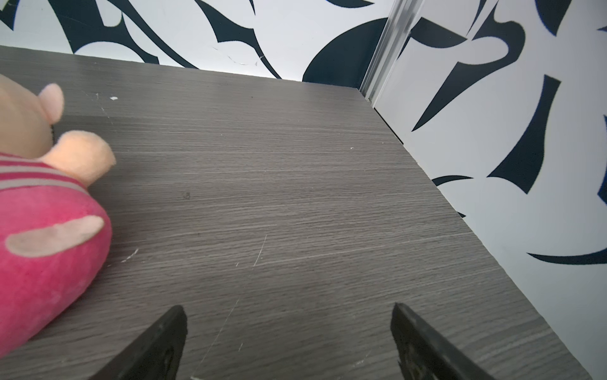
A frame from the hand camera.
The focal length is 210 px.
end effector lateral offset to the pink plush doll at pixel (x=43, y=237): Left by 10.7 cm
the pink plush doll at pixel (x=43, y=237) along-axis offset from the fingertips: 1.4 cm
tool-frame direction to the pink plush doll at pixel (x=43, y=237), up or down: Up
